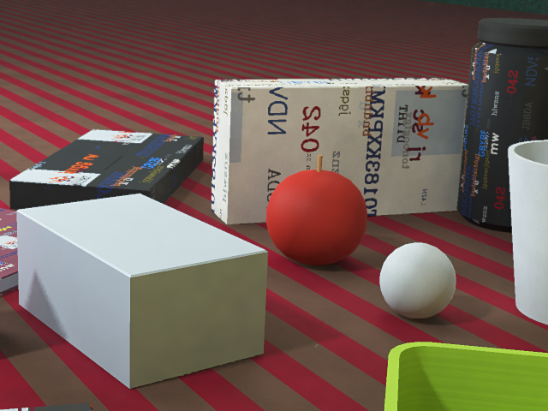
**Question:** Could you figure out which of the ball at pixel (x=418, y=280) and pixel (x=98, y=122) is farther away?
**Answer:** Pixel (x=98, y=122).

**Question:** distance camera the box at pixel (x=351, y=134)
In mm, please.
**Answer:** Around 689 mm.

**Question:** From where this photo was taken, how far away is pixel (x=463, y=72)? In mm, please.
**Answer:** Around 1567 mm.

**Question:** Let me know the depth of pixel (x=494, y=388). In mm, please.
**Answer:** Around 383 mm.

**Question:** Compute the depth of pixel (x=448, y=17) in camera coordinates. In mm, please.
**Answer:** Around 2784 mm.

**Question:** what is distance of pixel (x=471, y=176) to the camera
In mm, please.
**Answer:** Around 692 mm.

